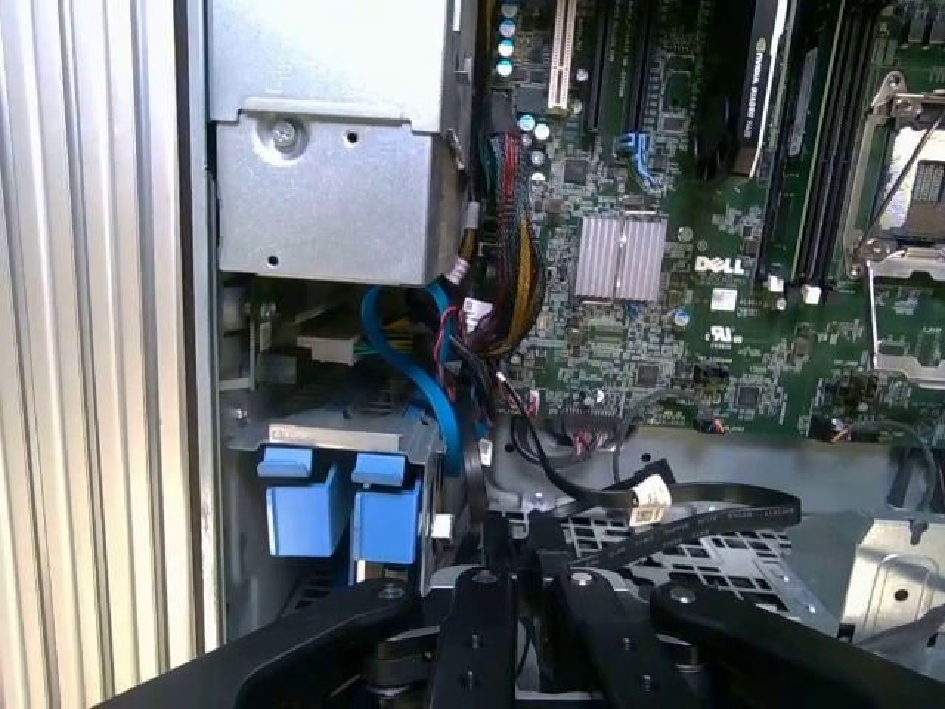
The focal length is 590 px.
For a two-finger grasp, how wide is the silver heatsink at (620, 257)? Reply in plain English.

Measured across, the silver heatsink at (620, 257) comes to 4.3 cm.

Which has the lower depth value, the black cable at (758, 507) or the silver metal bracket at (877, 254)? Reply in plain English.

When the black cable at (758, 507) and the silver metal bracket at (877, 254) are compared by distance to the camera, the closer is the black cable.

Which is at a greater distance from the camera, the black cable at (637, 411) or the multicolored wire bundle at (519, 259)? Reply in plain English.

Checking the black cable at (637, 411) against the multicolored wire bundle at (519, 259), the farther from the camera turns out to be the black cable.

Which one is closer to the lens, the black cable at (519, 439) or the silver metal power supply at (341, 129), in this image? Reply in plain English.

In the comparison between the black cable at (519, 439) and the silver metal power supply at (341, 129), the closer to the camera is the silver metal power supply.

